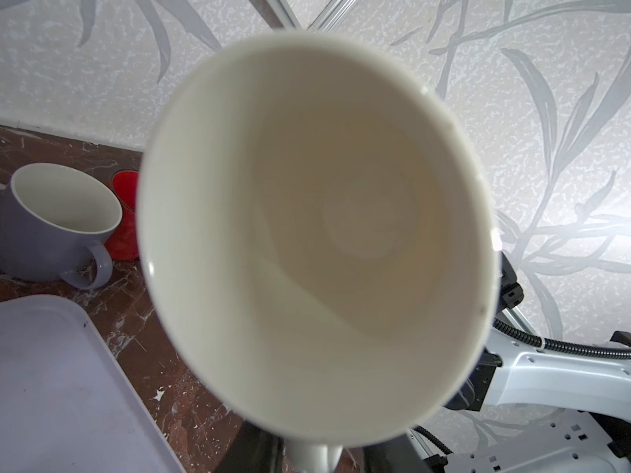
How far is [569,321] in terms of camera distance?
0.56 m

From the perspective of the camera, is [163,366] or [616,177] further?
[616,177]

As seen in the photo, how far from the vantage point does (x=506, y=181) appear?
0.57 meters

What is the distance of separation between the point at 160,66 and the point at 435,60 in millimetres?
572

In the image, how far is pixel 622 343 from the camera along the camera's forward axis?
0.29 m

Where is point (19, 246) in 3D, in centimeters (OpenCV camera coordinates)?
(-27.5, 0.8, 25.9)

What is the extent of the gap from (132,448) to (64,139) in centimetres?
43.1

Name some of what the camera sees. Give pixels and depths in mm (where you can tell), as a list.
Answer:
- red cup [126,229]
- lavender mug [42,229]: 251 mm

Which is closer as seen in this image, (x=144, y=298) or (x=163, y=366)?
(x=163, y=366)

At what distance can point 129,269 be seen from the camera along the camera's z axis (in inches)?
14.96

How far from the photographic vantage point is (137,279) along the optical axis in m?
0.38

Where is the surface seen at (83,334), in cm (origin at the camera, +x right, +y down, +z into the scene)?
(-24.2, 9.6, 28.8)

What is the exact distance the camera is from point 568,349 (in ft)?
0.89

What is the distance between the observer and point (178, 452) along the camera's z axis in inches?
11.41

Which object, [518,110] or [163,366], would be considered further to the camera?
[518,110]

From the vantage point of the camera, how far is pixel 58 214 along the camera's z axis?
1.023 feet

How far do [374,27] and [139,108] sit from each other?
0.55 m

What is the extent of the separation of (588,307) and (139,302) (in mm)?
849
